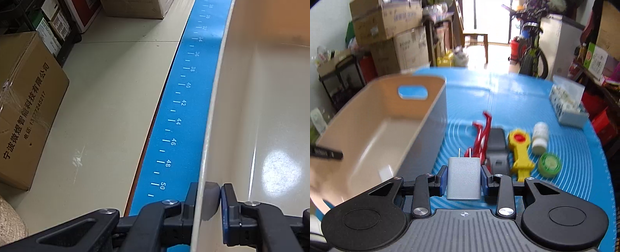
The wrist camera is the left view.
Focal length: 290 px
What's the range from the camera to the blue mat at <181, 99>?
Looks like 25.2 cm.
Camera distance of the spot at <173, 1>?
Depth: 102.6 cm.
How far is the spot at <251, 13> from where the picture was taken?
The depth is 21.0 cm.
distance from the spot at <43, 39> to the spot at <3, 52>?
About 15.2 cm apart.
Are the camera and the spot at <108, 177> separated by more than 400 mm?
Yes
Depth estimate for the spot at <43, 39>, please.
About 85.5 cm from the camera.
